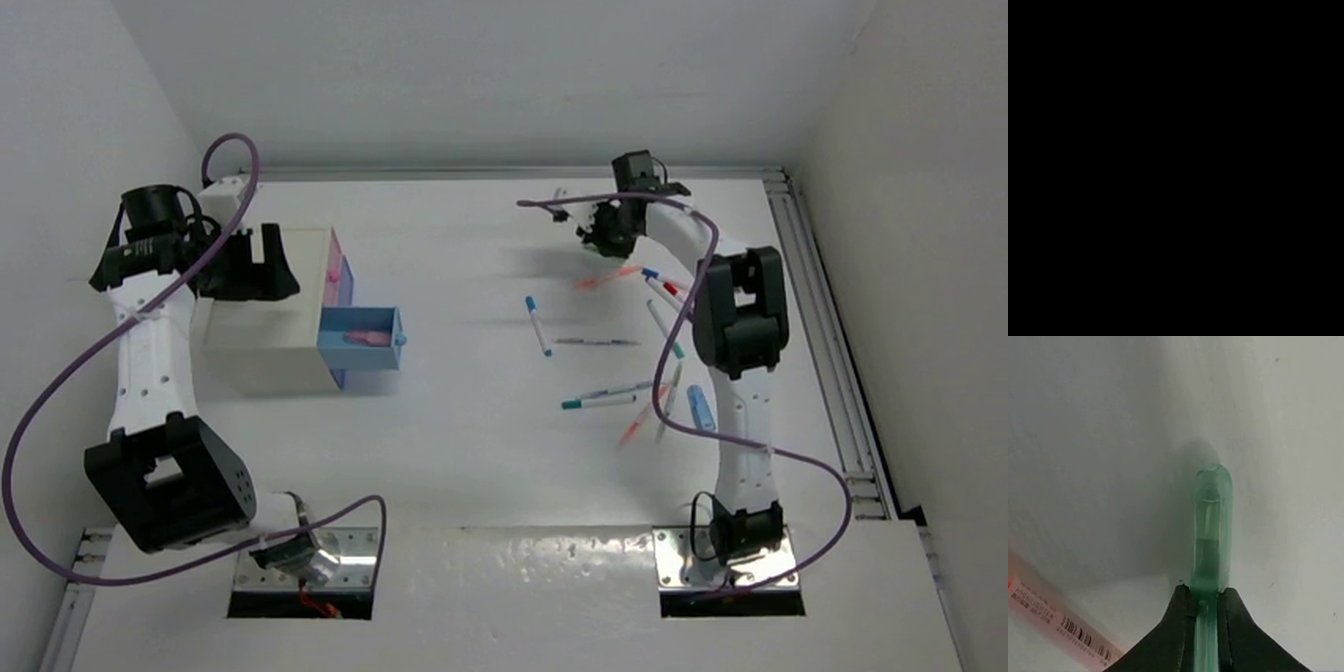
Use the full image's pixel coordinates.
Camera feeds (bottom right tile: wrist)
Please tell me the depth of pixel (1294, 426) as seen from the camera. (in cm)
Somewhere near 15 centimetres.

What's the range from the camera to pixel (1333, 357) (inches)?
Estimated at 6 inches.

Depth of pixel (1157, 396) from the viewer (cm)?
Maybe 14 centimetres.

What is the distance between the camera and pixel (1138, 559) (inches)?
About 6 inches.

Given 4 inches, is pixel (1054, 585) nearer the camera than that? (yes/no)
no

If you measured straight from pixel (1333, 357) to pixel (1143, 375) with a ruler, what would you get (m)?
Straight line: 0.07 metres.

